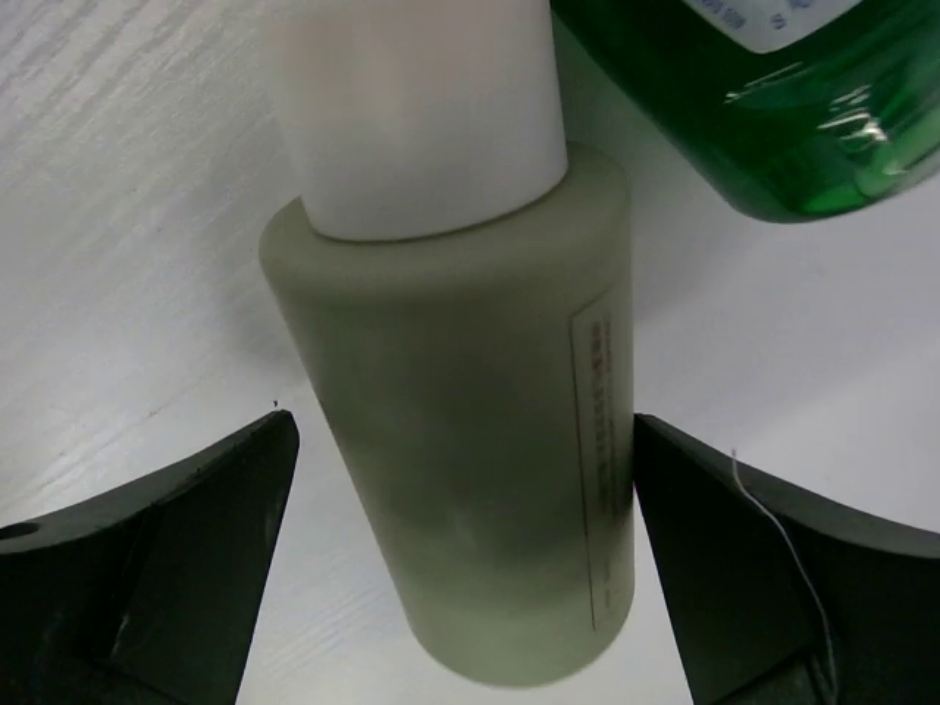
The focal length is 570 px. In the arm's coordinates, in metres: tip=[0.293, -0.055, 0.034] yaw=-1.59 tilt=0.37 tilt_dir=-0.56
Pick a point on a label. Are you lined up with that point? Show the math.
Label: pixel (761, 25)
Spot straight below the gripper: (464, 432)
Gap right in the picture ≈ 0.045 m
Gap up in the picture ≈ 0.093 m
Picture right, in the arm's axes = (cos(yaw), sin(yaw)) = (cos(-1.59), sin(-1.59)) = (-0.019, -1.000)
Picture up, in the arm's axes = (-sin(yaw), cos(yaw)) = (1.000, -0.019)
Move = gap right × picture right + gap up × picture up = 0.045 × (-0.019, -1.000) + 0.093 × (1.000, -0.019) = (0.092, -0.047) m
Target = tip + move = (0.293, -0.055) + (0.092, -0.047) = (0.385, -0.102) m
Length of the move = √(0.092² + (-0.047)²) = 0.103 m
Lined up (within 0.02 m)? 0.103 ≥ 0.02, so no
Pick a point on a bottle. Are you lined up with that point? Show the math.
Bottle: pixel (445, 265)
Spot straight below the gripper: (464, 432)
Gap right in the picture ≈ -0.010 m
Gap up in the picture ≈ 0.062 m
Picture right, in the arm's axes = (cos(yaw), sin(yaw)) = (cos(-1.59), sin(-1.59)) = (-0.019, -1.000)
Picture up, in the arm's axes = (-sin(yaw), cos(yaw)) = (1.000, -0.019)
Move = gap right × picture right + gap up × picture up = -0.010 × (-0.019, -1.000) + 0.062 × (1.000, -0.019) = (0.062, 0.009) m
Target = tip + move = (0.293, -0.055) + (0.062, 0.009) = (0.355, -0.046) m
Length of the move = √(0.062² + 0.009²) = 0.063 m
Lined up (within 0.02 m)? 0.063 ≥ 0.02, so no
